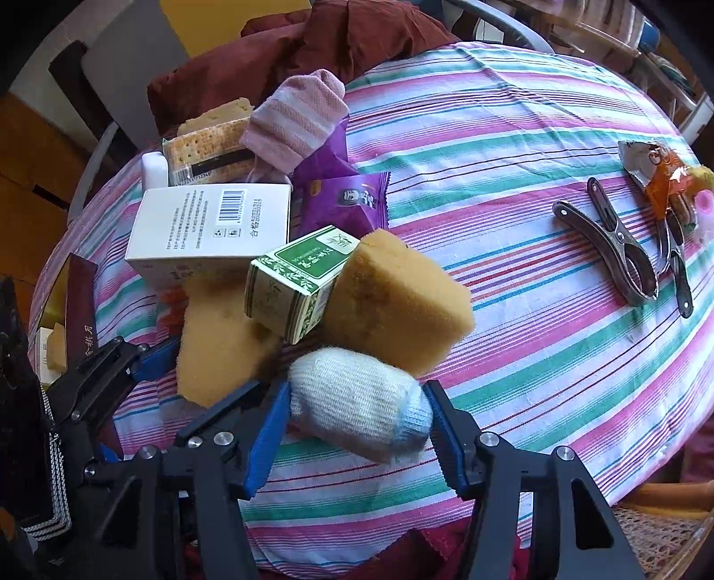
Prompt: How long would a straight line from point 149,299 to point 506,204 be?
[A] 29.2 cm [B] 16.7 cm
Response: A

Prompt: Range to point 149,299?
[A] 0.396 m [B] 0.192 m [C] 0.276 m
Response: B

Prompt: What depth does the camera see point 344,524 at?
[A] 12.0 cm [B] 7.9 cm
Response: A

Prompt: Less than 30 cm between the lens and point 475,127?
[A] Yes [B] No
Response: A

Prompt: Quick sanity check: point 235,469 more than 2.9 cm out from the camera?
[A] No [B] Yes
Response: B

